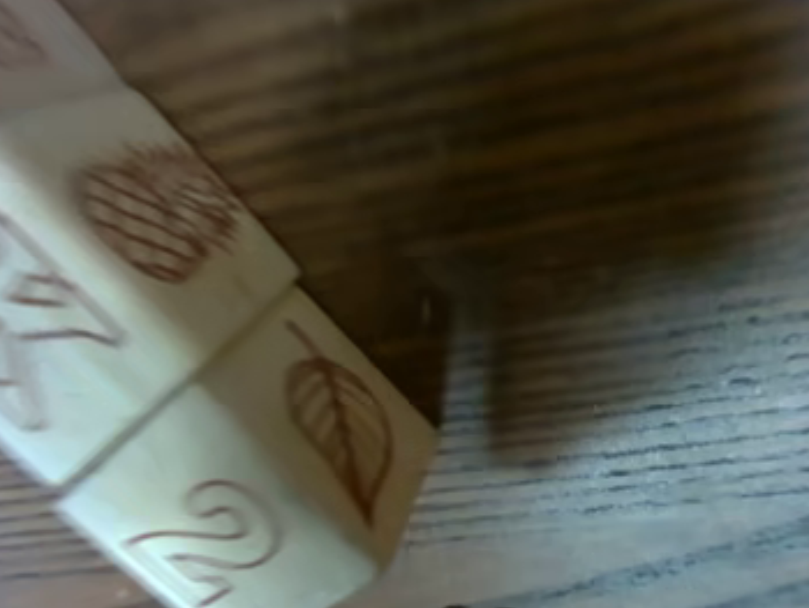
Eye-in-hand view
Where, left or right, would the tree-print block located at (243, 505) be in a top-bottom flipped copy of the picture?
left
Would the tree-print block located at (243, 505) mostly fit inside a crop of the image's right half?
no
